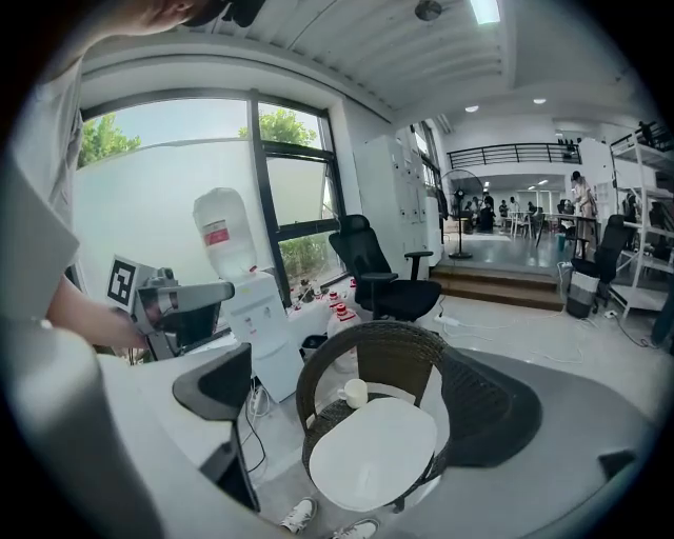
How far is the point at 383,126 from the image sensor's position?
191.6 centimetres

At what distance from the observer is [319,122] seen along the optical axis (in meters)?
1.574

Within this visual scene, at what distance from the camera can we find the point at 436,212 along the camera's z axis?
6.995 ft

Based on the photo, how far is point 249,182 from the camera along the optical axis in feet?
3.830

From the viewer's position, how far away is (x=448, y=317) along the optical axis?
143.6 centimetres

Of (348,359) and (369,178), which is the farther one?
(369,178)

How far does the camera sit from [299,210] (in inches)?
62.40

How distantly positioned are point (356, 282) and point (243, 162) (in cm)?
141.3

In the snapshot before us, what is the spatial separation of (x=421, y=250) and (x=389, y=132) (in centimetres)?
198.7

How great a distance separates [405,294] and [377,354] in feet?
2.218

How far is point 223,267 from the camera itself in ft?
2.292

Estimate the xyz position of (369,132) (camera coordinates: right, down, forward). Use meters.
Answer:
(0.397, -1.816, 1.679)

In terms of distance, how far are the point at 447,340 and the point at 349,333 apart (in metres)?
1.128

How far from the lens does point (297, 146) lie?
1.363 m

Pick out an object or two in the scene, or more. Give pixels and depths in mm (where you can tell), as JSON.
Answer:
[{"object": "cushion", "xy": [373, 452]}, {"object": "cup", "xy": [355, 393], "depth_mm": 497}]

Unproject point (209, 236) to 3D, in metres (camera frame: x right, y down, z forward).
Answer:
(-0.625, -0.166, 0.636)

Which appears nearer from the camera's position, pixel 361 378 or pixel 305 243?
pixel 361 378

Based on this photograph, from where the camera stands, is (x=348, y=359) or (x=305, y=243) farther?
(x=305, y=243)
